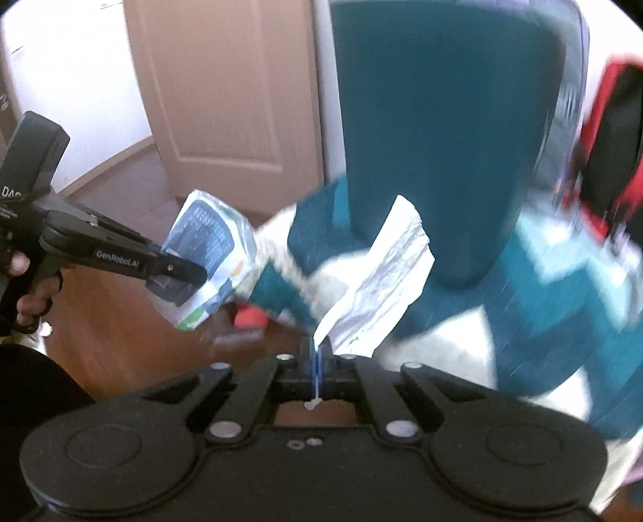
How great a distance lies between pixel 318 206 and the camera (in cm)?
44.9

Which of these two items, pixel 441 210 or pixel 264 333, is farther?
pixel 264 333

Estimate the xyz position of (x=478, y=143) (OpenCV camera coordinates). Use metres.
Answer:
(0.126, -0.101, 0.194)

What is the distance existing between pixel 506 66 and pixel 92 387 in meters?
1.068

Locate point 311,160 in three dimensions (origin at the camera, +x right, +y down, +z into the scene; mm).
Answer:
(-16, -337, 852)

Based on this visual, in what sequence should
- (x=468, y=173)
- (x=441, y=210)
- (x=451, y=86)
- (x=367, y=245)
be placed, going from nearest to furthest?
(x=451, y=86), (x=468, y=173), (x=441, y=210), (x=367, y=245)

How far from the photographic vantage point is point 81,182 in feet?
5.610

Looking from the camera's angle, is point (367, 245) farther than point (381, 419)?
Yes

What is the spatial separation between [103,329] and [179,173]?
723mm

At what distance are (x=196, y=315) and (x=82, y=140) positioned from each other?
7.683ft

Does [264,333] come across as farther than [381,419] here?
Yes

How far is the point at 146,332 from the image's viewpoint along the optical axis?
0.785 m

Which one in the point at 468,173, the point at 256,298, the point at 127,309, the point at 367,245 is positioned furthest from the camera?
the point at 127,309

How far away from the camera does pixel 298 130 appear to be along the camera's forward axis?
2.594 feet

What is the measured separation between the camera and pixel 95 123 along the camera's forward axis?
1570 mm

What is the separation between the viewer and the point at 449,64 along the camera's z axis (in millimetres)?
160

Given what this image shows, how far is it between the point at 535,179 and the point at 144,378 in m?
1.004

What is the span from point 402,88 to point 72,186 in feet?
8.177

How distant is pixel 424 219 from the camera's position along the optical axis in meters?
0.284

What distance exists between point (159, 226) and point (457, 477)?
1337mm

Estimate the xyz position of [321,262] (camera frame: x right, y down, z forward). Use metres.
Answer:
(0.005, -0.013, 0.374)

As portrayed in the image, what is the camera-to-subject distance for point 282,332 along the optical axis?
0.752 m

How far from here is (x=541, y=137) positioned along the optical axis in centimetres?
18.8
